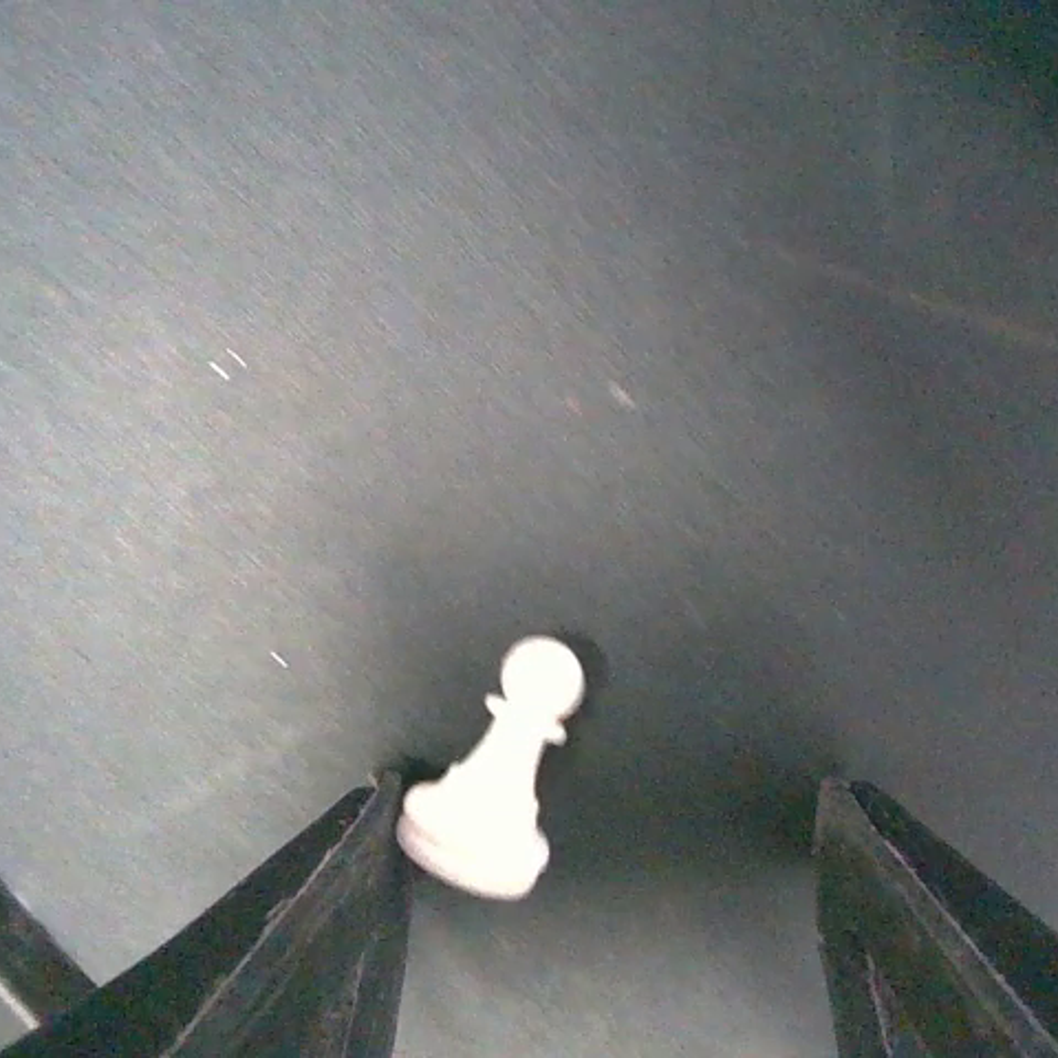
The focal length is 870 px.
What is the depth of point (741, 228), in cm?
8.4
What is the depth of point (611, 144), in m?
0.08
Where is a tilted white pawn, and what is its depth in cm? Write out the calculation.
Position in the image: (494, 776)
Edges: (463, 888), (516, 643)
Apparent size = √((516 - 463)² + (888 - 643)²) = 251 px
True size ≈ 2.7 cm
Distance from the camera = focal length · true size / apparent size = 870 · 2.7 / 251 = 9.4 cm
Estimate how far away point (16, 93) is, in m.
0.08
